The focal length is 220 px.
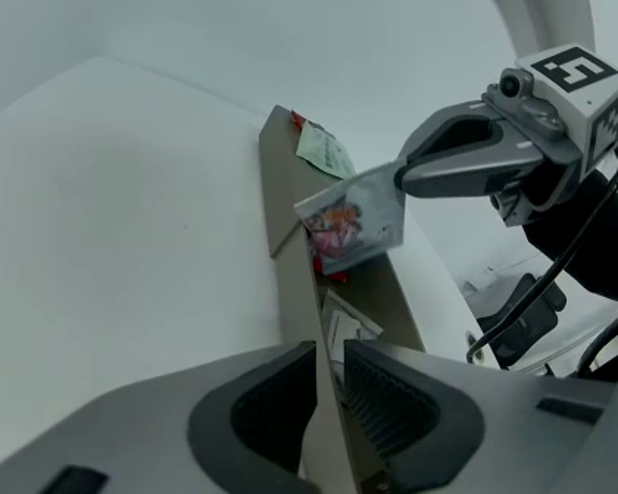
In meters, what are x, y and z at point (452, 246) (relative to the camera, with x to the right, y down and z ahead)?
(0.827, 0.003, 1.135)

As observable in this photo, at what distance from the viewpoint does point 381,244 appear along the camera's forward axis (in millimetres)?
191

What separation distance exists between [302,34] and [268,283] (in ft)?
1.416

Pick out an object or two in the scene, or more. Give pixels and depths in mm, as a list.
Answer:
- small printed packet (355, 219): 175 mm

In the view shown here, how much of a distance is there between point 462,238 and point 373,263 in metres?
1.179

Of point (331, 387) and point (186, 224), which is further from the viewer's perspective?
point (186, 224)

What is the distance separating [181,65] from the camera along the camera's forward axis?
0.306 meters

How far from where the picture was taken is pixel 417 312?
1.002ft

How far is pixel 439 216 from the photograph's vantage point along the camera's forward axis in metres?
0.868

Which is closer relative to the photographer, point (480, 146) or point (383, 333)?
point (480, 146)

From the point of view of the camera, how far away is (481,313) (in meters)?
1.459

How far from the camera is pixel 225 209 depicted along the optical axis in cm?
22.1

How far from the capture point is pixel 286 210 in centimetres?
20.4

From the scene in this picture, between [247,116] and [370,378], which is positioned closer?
[370,378]

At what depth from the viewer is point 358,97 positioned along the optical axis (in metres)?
0.427

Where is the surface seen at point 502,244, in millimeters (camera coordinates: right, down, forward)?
(1394, 0, 1274)

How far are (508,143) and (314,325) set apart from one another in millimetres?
186

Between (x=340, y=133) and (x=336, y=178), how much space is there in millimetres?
308
